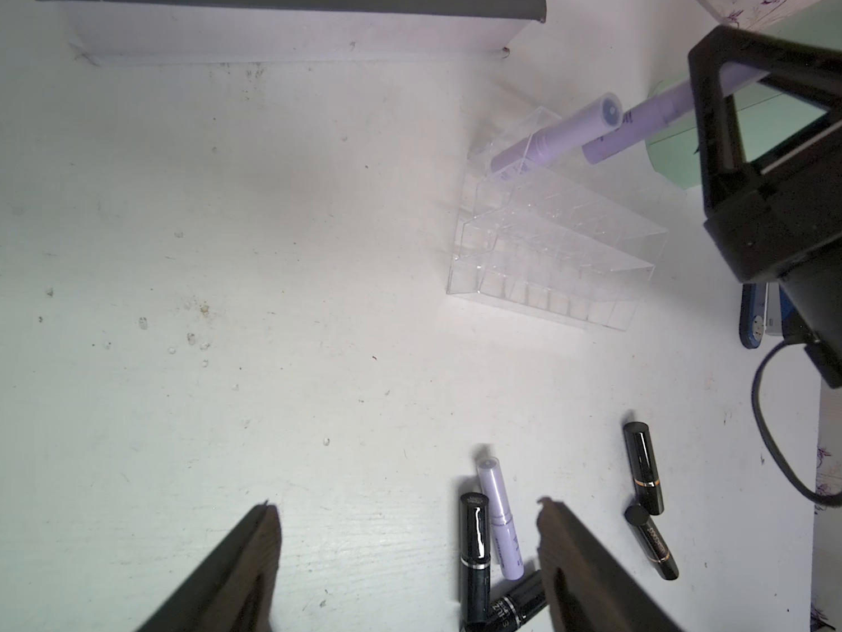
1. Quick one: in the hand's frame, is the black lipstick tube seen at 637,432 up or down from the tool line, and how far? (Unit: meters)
Shift 0.158 m down.
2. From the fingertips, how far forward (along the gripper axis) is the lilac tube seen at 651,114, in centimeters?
Approximately 15.0 cm.
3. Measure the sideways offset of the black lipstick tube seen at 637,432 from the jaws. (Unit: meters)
Probably 0.202 m to the right.
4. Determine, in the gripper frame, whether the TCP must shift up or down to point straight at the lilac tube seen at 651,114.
Move the gripper up.
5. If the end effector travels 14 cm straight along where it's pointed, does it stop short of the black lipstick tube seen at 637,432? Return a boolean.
true
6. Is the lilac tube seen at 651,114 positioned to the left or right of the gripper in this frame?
The answer is right.
